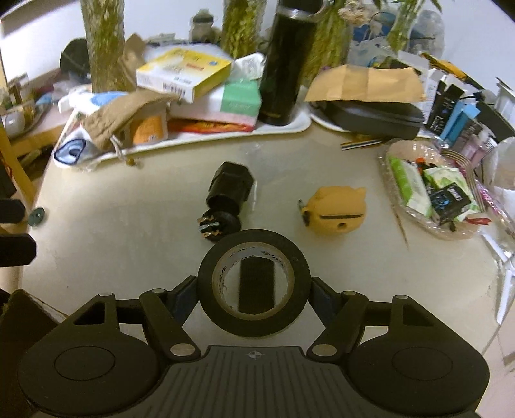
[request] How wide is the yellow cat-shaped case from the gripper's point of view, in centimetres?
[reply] 5.3
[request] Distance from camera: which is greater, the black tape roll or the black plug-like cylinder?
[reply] black plug-like cylinder
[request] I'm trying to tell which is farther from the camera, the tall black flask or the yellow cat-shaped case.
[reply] tall black flask
